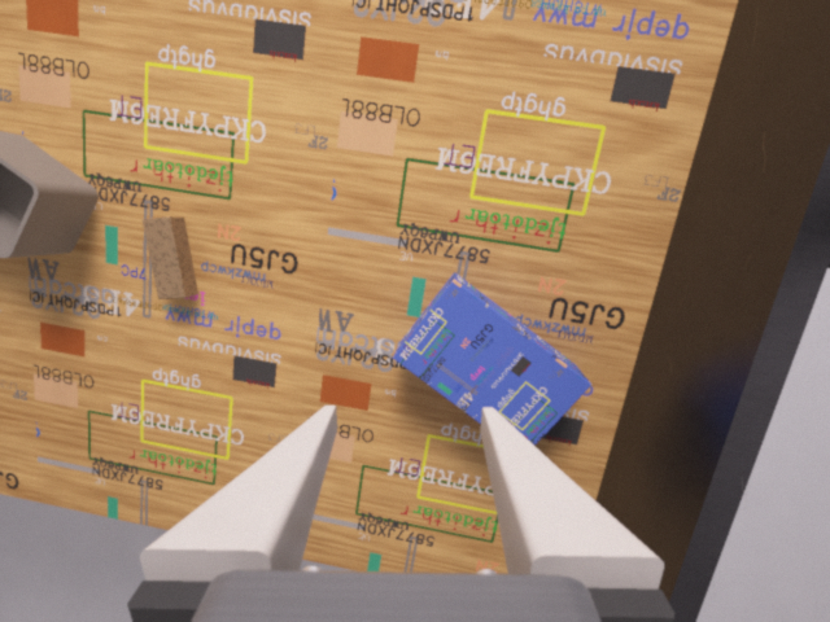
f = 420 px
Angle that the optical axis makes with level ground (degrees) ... 77
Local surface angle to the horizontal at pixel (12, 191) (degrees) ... 0
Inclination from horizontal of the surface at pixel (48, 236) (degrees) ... 90
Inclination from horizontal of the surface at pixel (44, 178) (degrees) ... 90
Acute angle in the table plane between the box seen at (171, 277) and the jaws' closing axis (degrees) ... 85
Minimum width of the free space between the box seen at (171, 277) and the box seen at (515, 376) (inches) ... 7.8
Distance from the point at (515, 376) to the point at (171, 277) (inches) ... 12.3
